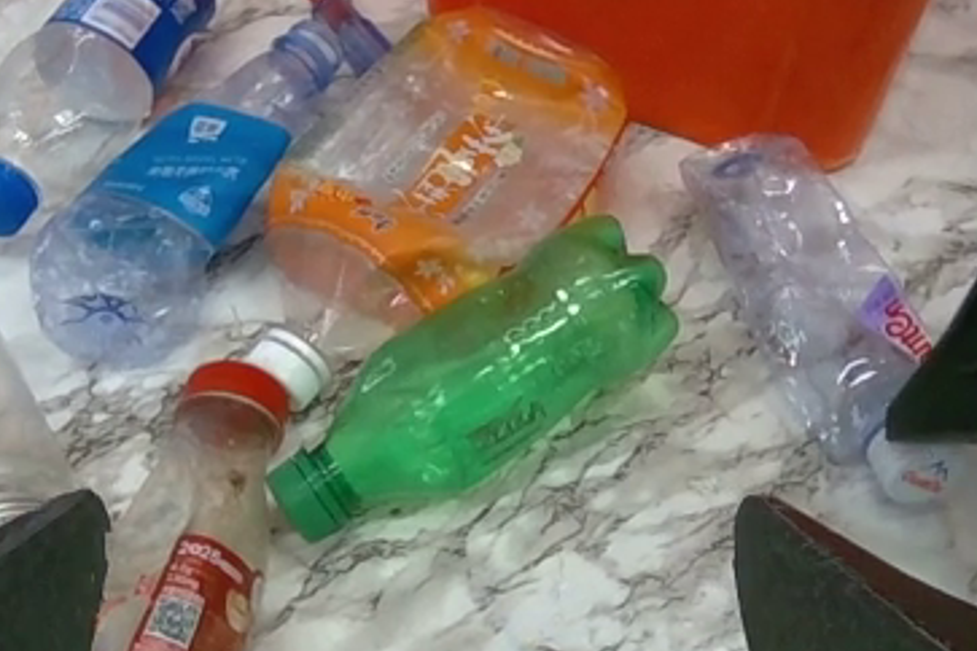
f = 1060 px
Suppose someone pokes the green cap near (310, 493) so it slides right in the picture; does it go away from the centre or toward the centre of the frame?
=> toward the centre
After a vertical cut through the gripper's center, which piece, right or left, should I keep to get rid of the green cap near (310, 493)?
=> right
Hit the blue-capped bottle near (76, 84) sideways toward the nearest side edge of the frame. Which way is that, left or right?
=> left
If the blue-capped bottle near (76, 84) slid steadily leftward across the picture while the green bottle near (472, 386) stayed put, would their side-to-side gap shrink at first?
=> no
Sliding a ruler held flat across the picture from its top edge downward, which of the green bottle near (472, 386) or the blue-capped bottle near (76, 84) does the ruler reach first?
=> the blue-capped bottle
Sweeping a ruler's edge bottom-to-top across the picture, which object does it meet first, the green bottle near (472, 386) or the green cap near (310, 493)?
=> the green cap
